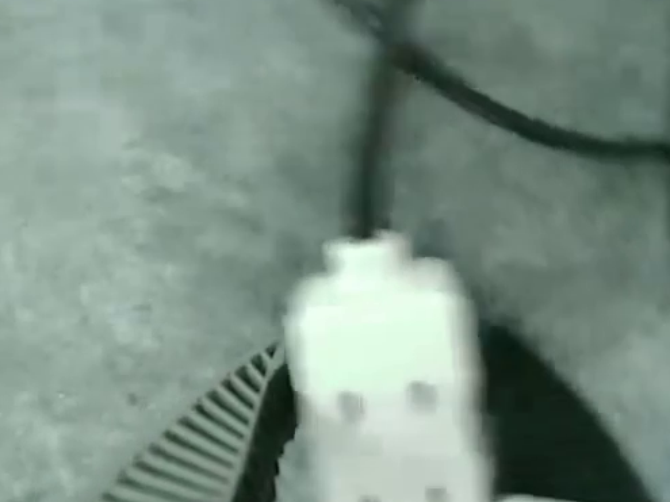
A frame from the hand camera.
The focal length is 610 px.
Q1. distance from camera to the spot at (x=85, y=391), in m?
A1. 0.139

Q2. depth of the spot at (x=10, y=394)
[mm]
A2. 142

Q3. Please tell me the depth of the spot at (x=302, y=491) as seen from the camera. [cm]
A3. 13.6

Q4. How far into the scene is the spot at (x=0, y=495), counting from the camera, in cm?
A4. 15.7

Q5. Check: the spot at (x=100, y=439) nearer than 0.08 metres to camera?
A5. No.

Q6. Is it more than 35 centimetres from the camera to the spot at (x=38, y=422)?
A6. No.

